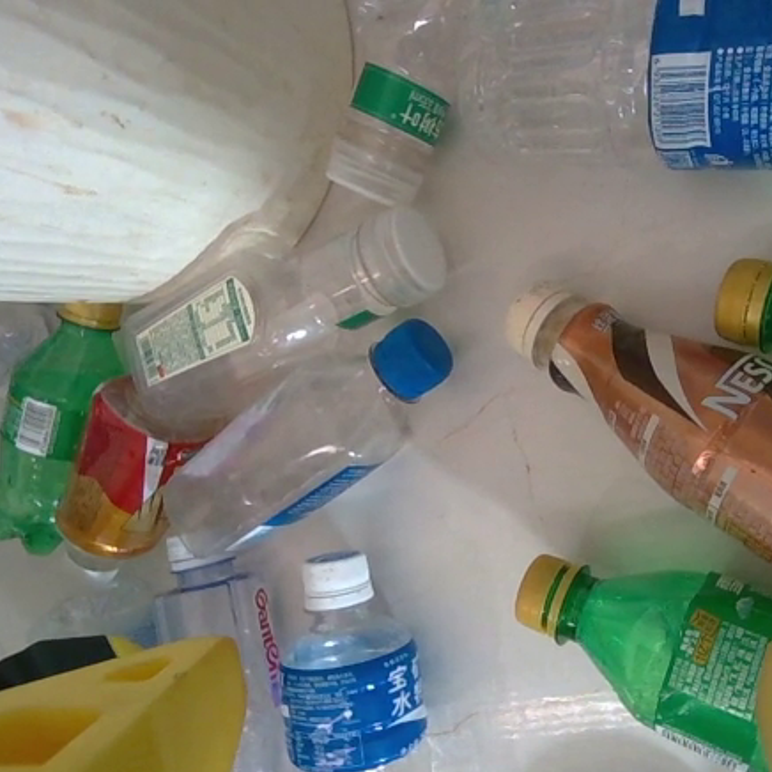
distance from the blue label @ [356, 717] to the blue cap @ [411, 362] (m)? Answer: 0.152
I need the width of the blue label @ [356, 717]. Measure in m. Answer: 0.059
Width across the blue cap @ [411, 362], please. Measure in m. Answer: 0.032
